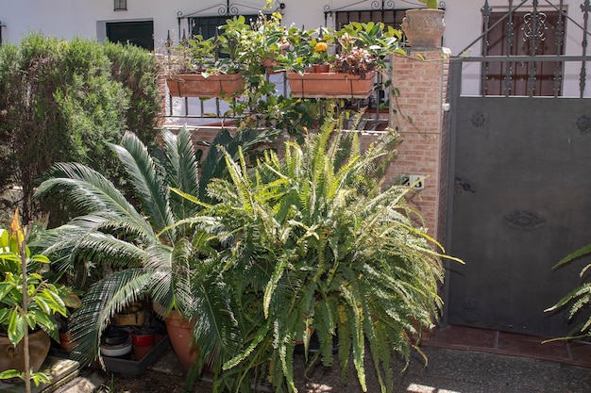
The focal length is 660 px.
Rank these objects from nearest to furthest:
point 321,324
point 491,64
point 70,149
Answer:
point 321,324 < point 70,149 < point 491,64

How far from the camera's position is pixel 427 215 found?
571cm

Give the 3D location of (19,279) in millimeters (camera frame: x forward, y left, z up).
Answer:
(4254, 1770, -532)

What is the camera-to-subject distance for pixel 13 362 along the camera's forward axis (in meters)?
4.67

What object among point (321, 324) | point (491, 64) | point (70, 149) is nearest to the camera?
point (321, 324)

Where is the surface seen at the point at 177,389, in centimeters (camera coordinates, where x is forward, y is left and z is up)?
(501, 89, -146)

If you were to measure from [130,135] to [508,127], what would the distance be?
325 cm

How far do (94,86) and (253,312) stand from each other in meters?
2.44

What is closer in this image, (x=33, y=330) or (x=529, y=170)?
(x=33, y=330)

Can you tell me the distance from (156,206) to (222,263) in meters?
1.07

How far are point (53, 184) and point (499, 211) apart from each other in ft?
12.5

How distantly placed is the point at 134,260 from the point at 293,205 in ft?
4.34

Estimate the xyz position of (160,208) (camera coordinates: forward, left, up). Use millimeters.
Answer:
(5344, 1083, -99)

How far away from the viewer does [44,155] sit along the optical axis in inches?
219

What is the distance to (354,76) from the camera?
5.54m

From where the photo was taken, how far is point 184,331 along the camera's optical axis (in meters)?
5.03

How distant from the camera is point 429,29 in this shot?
5.44m

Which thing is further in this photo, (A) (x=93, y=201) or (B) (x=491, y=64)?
(B) (x=491, y=64)

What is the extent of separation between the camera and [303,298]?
4.24m

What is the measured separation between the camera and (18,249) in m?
4.48

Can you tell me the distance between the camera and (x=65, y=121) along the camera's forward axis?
17.7 ft

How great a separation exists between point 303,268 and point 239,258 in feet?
1.56

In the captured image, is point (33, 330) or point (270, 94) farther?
point (270, 94)
